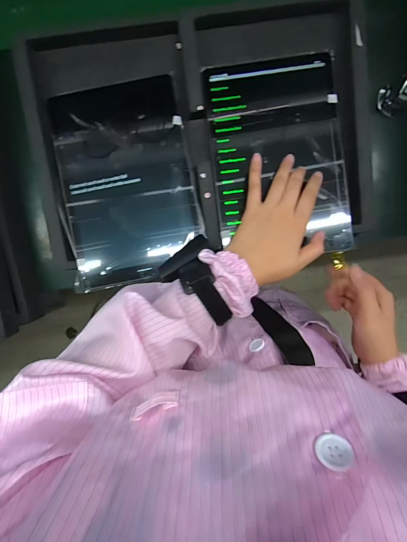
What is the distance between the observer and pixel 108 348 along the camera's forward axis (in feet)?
0.924

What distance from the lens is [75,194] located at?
390 millimetres

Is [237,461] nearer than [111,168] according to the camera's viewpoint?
Yes

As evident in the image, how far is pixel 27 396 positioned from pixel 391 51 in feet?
2.317

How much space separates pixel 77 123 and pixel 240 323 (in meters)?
0.338

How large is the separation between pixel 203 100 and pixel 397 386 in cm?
40.9

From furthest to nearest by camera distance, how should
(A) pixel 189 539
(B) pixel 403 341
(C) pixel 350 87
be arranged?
(B) pixel 403 341
(C) pixel 350 87
(A) pixel 189 539

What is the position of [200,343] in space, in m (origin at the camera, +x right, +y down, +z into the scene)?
(-0.003, 0.069, 0.286)

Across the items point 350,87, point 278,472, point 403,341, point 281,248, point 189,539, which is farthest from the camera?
point 403,341

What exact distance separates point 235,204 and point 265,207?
59 millimetres

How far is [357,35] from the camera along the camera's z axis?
36.3 centimetres

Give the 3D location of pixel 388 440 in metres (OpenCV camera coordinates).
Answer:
(0.113, 0.104, 0.182)

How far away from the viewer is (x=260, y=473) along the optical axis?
153mm

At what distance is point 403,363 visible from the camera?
343 mm

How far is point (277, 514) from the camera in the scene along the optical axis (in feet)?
0.456

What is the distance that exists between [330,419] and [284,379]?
35 millimetres

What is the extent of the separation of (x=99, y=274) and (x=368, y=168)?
1.229 ft

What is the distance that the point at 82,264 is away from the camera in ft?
1.283

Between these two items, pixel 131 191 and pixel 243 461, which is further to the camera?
pixel 131 191

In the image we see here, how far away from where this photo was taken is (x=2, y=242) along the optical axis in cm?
46.4

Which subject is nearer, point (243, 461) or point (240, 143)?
point (243, 461)

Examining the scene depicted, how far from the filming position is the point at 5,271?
466 millimetres

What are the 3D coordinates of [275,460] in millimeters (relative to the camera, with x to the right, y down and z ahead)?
(39, 102, 160)
